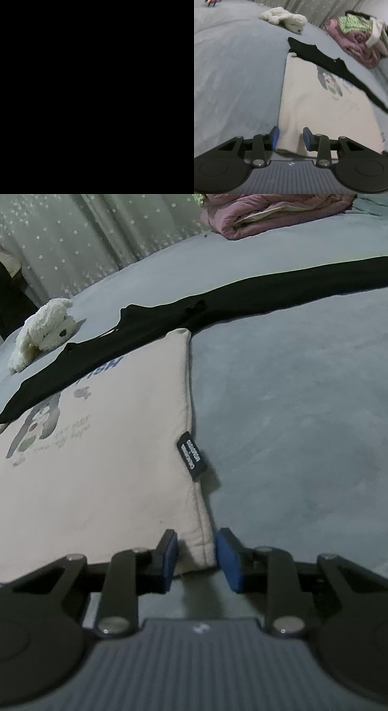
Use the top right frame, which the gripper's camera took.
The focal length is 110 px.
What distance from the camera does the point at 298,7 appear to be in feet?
5.862

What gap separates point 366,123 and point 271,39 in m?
0.428

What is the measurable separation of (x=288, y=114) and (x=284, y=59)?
17.9 centimetres

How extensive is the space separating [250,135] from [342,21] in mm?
1478

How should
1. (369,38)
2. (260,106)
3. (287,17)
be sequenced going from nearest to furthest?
(260,106)
(287,17)
(369,38)

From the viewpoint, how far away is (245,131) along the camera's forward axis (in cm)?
13.4

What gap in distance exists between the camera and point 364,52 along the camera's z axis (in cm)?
92.5

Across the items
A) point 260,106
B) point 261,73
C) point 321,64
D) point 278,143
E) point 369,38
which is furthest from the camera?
point 369,38

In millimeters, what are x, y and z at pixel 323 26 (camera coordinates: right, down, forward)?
(705, -1534, 1995)

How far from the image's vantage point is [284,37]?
418 millimetres

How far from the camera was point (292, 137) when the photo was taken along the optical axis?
15.4 centimetres

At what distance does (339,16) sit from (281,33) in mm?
2368

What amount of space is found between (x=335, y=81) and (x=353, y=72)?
0.340 m

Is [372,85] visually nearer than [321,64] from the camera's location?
No

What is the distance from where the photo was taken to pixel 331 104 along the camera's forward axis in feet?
0.832

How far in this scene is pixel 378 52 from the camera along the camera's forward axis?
896 millimetres

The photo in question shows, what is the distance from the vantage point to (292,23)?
51.7 centimetres

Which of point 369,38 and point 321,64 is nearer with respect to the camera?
point 321,64

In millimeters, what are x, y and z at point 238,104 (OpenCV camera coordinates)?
(-79, 10, 153)

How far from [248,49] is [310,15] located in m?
2.399

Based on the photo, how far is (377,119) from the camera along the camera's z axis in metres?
0.364

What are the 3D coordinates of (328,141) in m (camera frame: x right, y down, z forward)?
(0.032, 0.038, 0.087)

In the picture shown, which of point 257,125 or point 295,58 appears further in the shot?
point 295,58
